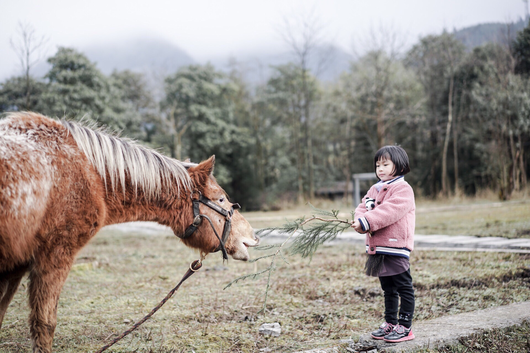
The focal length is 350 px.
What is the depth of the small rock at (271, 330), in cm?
315.6
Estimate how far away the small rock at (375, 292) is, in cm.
431.2
